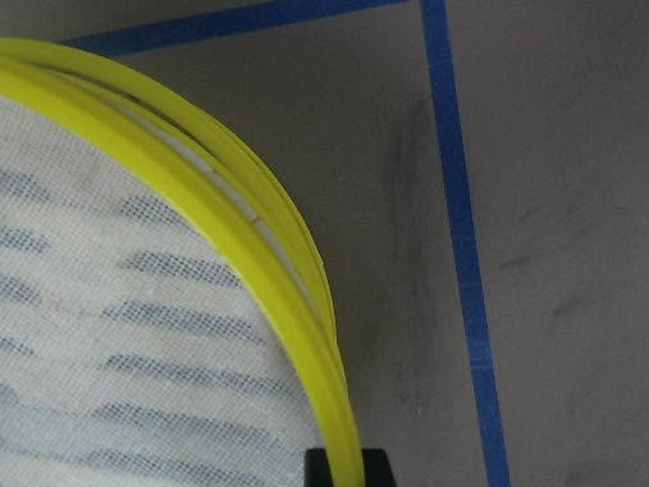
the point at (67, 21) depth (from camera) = 0.24 m.
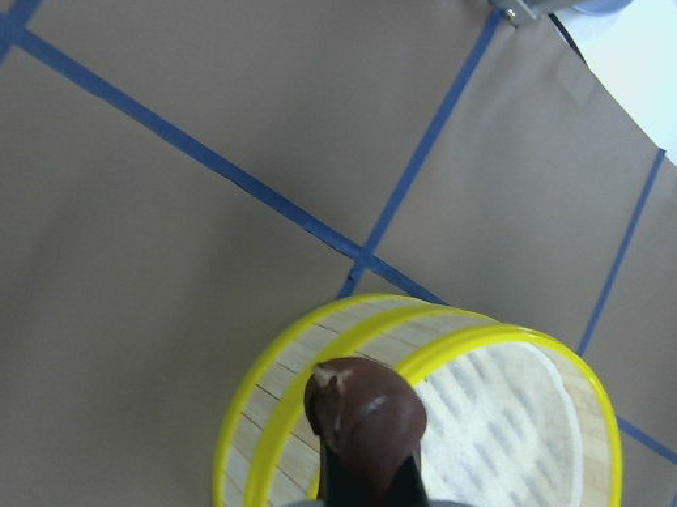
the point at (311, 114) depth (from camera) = 0.38 m.
